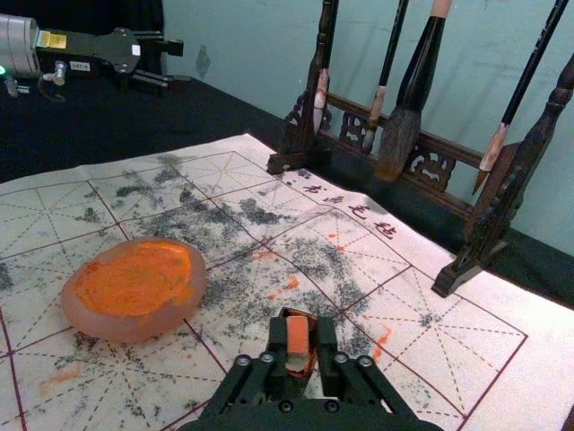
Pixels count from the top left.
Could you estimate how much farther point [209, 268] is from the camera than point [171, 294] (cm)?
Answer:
Around 5.7 centimetres, I think.
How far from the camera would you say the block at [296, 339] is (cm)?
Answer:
14.9 centimetres.
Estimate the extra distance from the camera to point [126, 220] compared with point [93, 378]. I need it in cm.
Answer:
Point [126, 220] is 13.4 centimetres farther back.
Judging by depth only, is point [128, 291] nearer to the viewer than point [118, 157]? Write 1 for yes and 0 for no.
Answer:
1
